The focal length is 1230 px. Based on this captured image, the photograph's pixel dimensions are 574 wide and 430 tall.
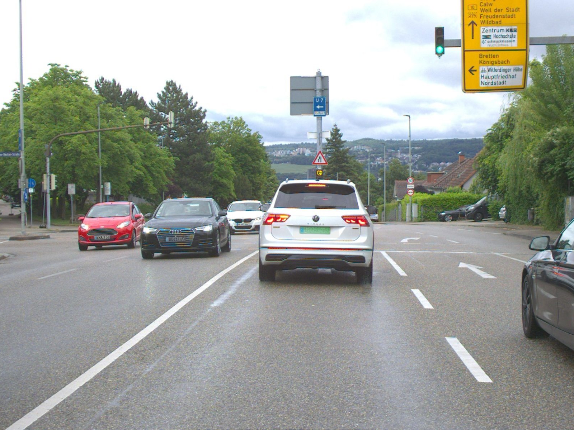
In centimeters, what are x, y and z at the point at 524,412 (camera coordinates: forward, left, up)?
(849, -164, -136)

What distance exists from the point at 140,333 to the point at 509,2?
2578cm

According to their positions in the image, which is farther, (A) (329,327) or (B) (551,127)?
(B) (551,127)

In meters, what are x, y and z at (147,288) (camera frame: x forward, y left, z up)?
(18.88, 2.15, -1.12)

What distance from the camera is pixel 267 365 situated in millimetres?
10675

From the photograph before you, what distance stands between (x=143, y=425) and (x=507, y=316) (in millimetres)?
7939

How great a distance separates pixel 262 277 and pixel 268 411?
41.0ft

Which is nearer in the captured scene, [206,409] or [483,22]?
[206,409]

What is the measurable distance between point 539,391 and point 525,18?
2815 cm

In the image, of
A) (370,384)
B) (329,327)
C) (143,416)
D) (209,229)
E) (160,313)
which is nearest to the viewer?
(143,416)

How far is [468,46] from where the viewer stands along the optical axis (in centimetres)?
3650

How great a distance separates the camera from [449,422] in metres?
8.15

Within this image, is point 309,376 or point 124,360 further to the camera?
point 124,360

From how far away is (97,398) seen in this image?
901 cm

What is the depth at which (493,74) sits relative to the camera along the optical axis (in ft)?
119

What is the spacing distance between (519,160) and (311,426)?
5382cm

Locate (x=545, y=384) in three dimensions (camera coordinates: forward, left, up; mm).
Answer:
(9905, -2085, -1358)

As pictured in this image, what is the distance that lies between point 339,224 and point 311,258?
0.67 metres

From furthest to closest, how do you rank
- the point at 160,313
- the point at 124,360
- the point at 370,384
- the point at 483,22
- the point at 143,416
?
the point at 483,22 > the point at 160,313 > the point at 124,360 > the point at 370,384 > the point at 143,416

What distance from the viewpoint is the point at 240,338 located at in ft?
41.3

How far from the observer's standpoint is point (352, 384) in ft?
32.1

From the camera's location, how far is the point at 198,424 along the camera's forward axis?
8.06 metres

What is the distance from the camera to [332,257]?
18.6 metres
